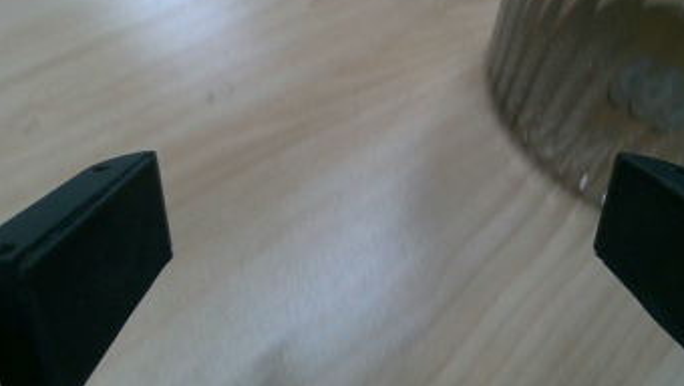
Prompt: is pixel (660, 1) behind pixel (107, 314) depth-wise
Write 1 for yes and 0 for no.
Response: 1

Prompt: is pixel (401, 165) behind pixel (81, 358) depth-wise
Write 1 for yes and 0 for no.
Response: 1

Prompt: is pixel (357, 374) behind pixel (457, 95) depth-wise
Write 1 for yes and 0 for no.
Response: 0

